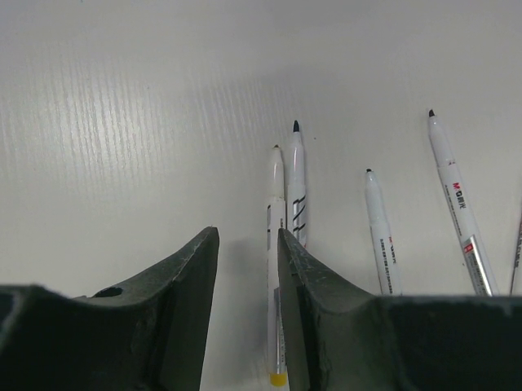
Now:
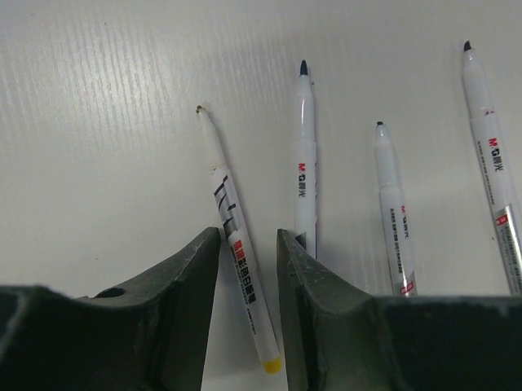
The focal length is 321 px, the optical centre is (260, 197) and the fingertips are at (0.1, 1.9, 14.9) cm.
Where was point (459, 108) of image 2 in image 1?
[429, 160]
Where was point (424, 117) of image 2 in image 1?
[402, 167]
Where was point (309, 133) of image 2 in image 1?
[300, 178]
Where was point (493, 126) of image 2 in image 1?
[456, 174]
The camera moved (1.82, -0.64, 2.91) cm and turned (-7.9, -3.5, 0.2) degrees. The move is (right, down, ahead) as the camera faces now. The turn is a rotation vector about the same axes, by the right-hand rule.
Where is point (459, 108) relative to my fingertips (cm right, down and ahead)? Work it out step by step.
In image 1: (429, 160)
Lens distortion: small
With the camera's turn undone = (429, 160) rotated by (7.9, 3.5, -0.2) degrees = (460, 111)
Parallax in y = 111 - 108 = 3 px, too small to triangulate
Estimated depth ≈ 14.5 cm
Right of the camera ≈ 9.2 cm
Down from the camera ≈ -4.1 cm
From the fingertips = (right, down, depth) - fingertips = (9.2, -4.1, 14.5) - (0.1, 1.9, 14.9) = (9.1, -6.0, -0.4) cm
Between the fingers? no
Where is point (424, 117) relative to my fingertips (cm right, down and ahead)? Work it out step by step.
In image 1: (402, 167)
Lens distortion: small
With the camera's turn undone = (402, 167) rotated by (7.9, 3.5, -0.2) degrees = (430, 119)
Parallax in x = 430 - 424 = 6 px, too small to triangulate
Estimated depth ≈ 14.5 cm
Right of the camera = (x - centre x) · depth / focal length = (424 - 260) · 14.5 / 321 = 7.4 cm
Down from the camera = (y - centre y) · depth / focal length = (117 - 197) · 14.5 / 321 = -3.6 cm
From the fingertips = (right, down, depth) - fingertips = (7.4, -3.6, 14.5) - (0.1, 1.9, 14.9) = (7.3, -5.5, -0.4) cm
Between the fingers? no
